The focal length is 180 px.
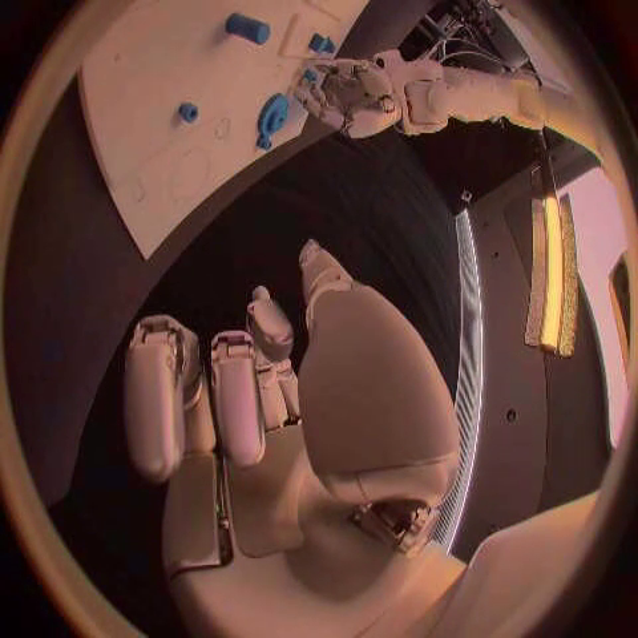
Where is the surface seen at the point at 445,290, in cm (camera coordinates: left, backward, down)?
(-136.0, -156.3, -22.6)

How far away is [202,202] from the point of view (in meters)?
0.230

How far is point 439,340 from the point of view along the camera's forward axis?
1.338 m

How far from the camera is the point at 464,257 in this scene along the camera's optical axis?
2.113 meters

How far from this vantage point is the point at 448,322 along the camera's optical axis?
5.011 feet

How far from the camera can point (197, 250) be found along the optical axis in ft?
0.905

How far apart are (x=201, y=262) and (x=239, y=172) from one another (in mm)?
152

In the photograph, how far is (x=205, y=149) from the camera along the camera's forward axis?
0.509 feet

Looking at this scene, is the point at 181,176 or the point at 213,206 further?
the point at 213,206

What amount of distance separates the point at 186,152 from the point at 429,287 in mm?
1588

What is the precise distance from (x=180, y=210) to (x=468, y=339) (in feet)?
8.567

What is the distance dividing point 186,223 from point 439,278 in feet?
6.164

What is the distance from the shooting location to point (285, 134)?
29.6 centimetres

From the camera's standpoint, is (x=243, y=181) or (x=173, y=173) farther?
(x=243, y=181)

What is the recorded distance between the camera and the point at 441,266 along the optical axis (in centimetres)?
156.4

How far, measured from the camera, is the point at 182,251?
254 mm

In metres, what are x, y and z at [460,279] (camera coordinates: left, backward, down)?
(-2.070, -2.032, -0.432)

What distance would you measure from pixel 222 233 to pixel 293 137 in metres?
0.240

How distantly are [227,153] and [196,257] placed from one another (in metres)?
0.157

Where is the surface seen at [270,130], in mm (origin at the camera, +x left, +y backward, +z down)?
(72, -222, -241)
